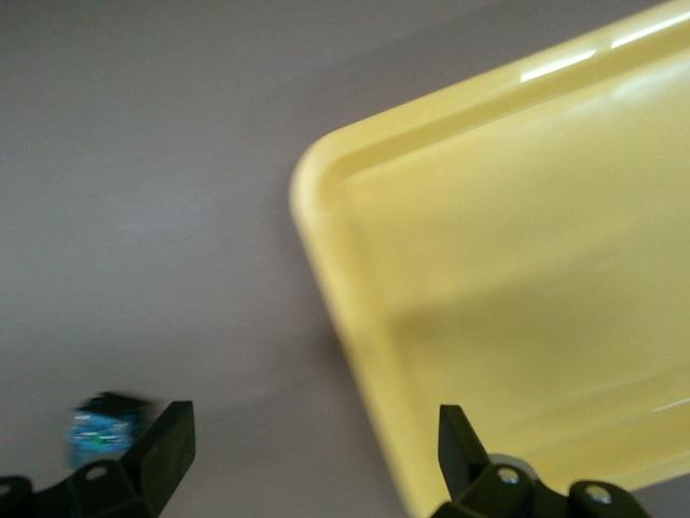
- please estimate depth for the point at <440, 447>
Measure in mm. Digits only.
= 144
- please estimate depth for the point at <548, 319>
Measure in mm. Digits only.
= 271
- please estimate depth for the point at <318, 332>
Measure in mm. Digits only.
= 275
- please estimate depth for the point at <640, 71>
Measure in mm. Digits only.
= 252
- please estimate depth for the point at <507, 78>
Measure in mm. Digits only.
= 229
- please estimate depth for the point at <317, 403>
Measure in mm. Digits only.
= 281
